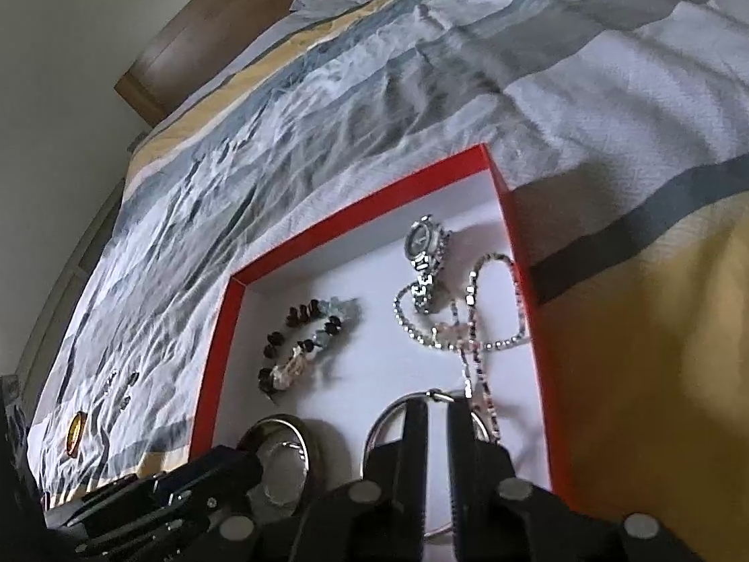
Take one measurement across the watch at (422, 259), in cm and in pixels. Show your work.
Physical span ≈ 4.6 cm
Edge pixels: (413, 302), (431, 217)
Apparent span = √((431 - 413)² + (302 - 217)²) = 87 px
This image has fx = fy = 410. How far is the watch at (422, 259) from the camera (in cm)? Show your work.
Distance = focal length × physical span / apparent span = 410 × 4.6 / 87 = 21.7 cm
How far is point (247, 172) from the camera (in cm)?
53.8
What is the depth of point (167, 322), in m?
0.397
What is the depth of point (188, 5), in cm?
117.3
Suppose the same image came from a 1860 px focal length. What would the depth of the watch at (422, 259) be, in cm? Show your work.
Distance = focal length × physical span / apparent span = 1860 × 4.6 / 87 = 98.3 cm
